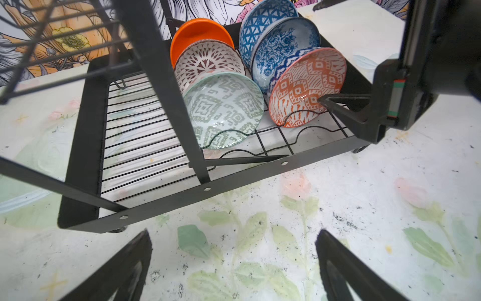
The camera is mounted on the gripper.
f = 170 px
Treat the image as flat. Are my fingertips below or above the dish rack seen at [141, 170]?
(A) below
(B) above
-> (A) below
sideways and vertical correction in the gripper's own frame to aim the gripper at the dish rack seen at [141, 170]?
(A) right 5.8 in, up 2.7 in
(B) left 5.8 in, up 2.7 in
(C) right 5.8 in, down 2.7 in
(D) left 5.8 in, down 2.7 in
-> (D) left 5.8 in, down 2.7 in
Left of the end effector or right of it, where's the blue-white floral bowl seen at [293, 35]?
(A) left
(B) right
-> (B) right
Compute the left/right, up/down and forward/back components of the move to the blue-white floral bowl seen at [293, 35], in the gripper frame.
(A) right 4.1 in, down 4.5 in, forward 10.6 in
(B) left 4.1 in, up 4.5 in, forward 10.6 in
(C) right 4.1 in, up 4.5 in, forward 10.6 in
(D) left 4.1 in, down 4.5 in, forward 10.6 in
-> (C) right 4.1 in, up 4.5 in, forward 10.6 in
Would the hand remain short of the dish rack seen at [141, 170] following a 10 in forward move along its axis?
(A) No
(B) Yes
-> (A) No
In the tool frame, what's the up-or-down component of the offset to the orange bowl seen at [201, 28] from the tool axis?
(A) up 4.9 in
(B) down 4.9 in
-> (A) up 4.9 in
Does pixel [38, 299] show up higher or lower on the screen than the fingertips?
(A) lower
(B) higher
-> (A) lower
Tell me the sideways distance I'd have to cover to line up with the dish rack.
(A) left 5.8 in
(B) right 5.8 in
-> (A) left 5.8 in
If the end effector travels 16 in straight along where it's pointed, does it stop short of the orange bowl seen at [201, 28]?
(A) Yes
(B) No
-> (B) No
